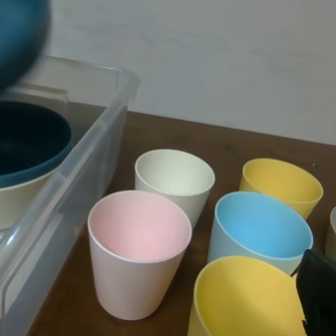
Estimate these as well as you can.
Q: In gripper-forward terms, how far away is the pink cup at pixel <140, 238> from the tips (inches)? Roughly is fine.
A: ~6 in
